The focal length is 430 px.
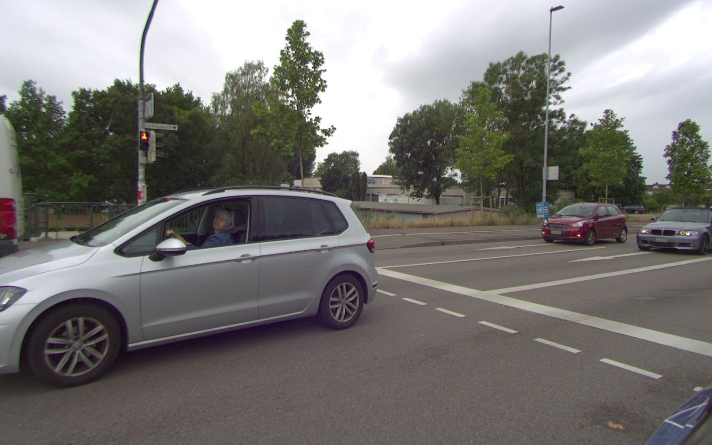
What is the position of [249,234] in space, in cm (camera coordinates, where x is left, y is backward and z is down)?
(113, -456, 13)

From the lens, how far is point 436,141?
52294mm

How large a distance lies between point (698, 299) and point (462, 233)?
11.1m

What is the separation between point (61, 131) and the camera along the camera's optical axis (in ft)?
108

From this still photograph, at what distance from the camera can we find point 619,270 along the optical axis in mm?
9889

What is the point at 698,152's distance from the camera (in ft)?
128

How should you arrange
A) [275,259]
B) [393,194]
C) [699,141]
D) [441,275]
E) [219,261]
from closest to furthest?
[219,261] < [275,259] < [441,275] < [699,141] < [393,194]

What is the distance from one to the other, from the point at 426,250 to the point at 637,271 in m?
5.34

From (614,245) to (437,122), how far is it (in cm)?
3560

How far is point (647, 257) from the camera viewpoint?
12.3 m

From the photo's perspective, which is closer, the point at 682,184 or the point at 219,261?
the point at 219,261

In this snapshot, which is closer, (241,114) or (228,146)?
(241,114)

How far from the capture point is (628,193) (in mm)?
80825

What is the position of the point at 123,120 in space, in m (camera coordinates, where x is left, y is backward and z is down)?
(19.87, -35.69, -8.40)

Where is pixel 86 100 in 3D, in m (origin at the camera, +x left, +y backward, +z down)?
(22.95, -35.29, -9.94)

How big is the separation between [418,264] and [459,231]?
9.00m

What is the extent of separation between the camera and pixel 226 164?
41193 millimetres

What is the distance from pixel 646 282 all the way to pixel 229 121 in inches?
1588

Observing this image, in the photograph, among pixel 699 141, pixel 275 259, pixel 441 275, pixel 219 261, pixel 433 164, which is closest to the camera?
pixel 219 261

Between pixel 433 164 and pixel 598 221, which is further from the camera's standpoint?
pixel 433 164

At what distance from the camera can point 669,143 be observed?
3959 centimetres

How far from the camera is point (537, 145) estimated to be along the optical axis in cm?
4449

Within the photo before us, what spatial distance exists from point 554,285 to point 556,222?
9248 millimetres
